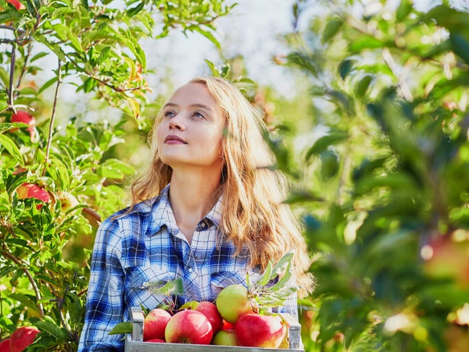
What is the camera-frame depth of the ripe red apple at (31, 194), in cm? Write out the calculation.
Edge pixels: (16, 189), (51, 195)
Real span parallel to the image plane ≈ 10.6 cm
Span in pixels = sqrt((51 - 16)^2 + (195 - 189)^2) = 36 px
Focal length ≈ 730 px
Depth = focal length * real span / span in pixels = 730 * 10.6 / 36 = 214.9 cm
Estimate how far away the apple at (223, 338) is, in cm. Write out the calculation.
Edge pixels: (212, 339), (237, 341)
Real span parallel to the image plane ≈ 5.2 cm
Span in pixels = sqrt((237 - 212)^2 + (341 - 339)^2) = 25 px
Depth = focal length * real span / span in pixels = 730 * 5.2 / 25 = 151.8 cm
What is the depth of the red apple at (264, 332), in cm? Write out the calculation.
Edge pixels: (234, 328), (286, 332)
Real span parallel to the image plane ≈ 10.6 cm
Span in pixels = sqrt((286 - 234)^2 + (332 - 328)^2) = 52 px
Depth = focal length * real span / span in pixels = 730 * 10.6 / 52 = 148.8 cm
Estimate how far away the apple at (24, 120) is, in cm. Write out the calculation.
Edge pixels: (11, 114), (35, 134)
Real span parallel to the image plane ≈ 10.5 cm
Span in pixels = sqrt((35 - 11)^2 + (134 - 114)^2) = 31 px
Depth = focal length * real span / span in pixels = 730 * 10.5 / 31 = 247.3 cm
